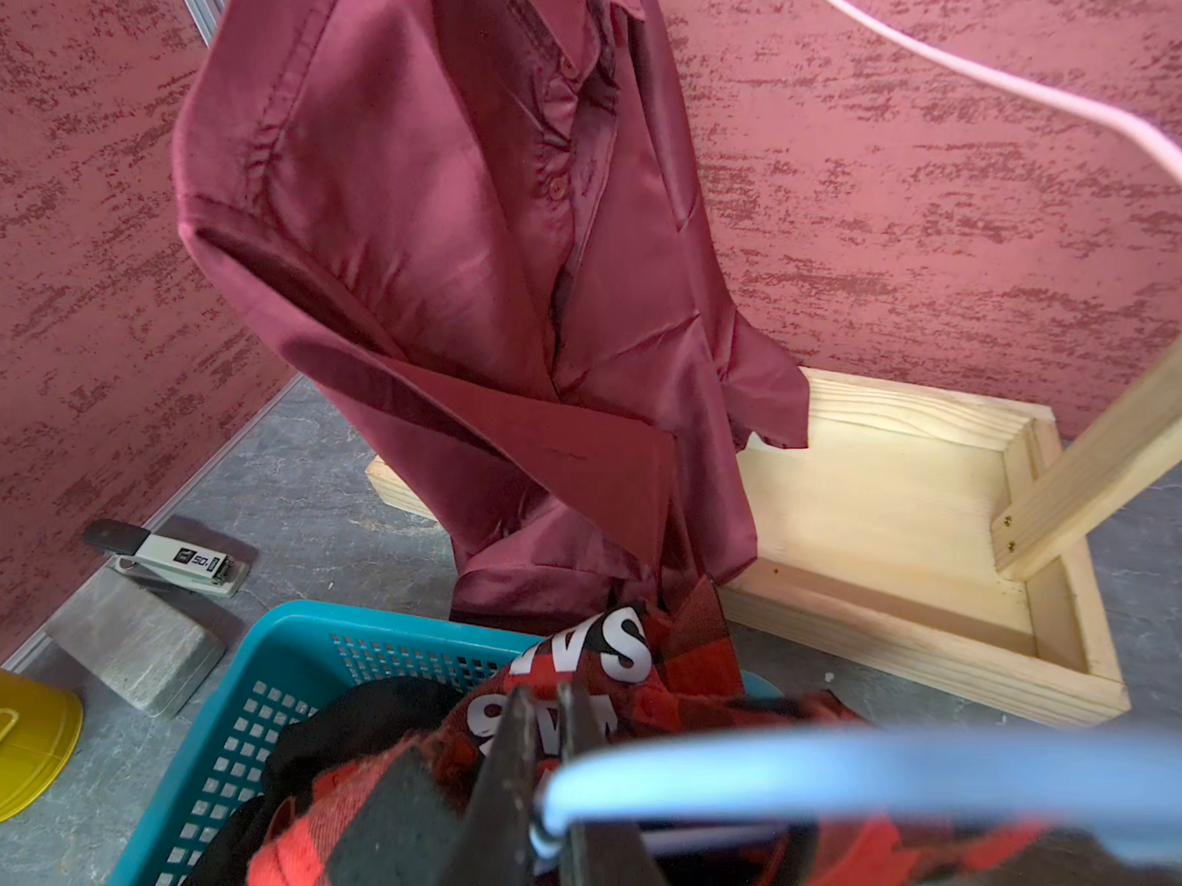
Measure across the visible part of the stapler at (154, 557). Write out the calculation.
Real span ≈ 15.3 cm
Endpoints: (82, 535), (240, 584)
Span in the image = √((240 - 82)² + (584 - 535)²) = 165 px
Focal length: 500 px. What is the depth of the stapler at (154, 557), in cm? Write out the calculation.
Distance from the camera = focal length × real span / span in the image = 500 × 15.3 / 165 = 46.4 cm
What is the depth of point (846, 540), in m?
0.42
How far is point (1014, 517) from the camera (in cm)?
38.3
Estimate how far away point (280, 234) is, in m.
0.14
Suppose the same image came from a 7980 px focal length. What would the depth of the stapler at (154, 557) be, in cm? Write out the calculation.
Distance from the camera = focal length × real span / span in the image = 7980 × 15.3 / 165 = 740.0 cm
